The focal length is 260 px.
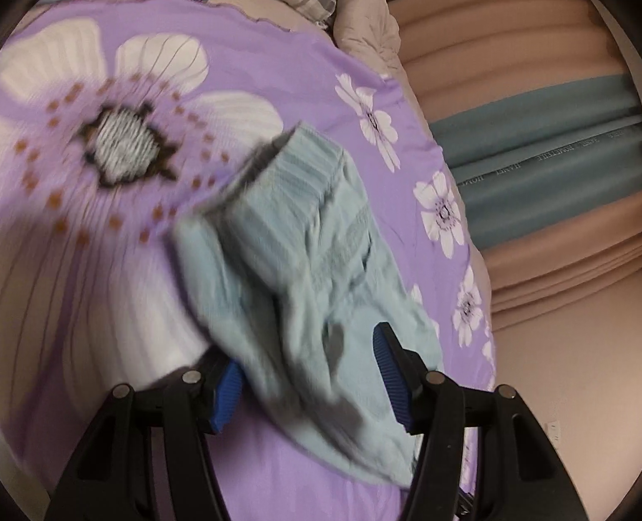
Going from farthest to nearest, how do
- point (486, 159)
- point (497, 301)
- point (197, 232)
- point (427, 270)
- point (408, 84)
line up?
point (497, 301) > point (486, 159) > point (408, 84) > point (427, 270) > point (197, 232)

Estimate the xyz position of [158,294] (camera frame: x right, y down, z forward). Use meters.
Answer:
(-0.065, 0.014, 0.087)

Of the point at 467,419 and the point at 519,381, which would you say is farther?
the point at 519,381

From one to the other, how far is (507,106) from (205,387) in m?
1.628

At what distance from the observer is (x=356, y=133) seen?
0.367 metres

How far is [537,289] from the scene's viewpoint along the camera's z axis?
128.3 cm

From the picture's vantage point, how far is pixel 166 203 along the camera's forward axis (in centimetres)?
10.0

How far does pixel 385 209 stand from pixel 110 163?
0.336 meters

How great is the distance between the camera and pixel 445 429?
2.05 inches

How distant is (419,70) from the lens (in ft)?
3.391

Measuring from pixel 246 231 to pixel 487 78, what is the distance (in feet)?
5.150

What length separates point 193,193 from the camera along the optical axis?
11.3cm

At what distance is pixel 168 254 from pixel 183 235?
1.1 centimetres

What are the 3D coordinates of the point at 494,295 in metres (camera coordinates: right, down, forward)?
(1.207, 0.241, 1.474)

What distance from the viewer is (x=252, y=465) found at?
9.3cm

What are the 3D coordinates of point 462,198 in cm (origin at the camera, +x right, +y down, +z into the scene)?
(82.1, -36.1, 129.7)

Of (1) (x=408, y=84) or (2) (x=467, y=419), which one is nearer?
(2) (x=467, y=419)

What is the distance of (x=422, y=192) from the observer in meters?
0.607

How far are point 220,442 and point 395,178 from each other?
1.631 feet

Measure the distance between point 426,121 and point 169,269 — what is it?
1.490 metres

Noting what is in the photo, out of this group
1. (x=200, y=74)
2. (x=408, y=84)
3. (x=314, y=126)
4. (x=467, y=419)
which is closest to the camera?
(x=467, y=419)

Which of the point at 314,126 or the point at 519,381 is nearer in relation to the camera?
the point at 314,126

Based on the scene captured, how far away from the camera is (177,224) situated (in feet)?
0.323
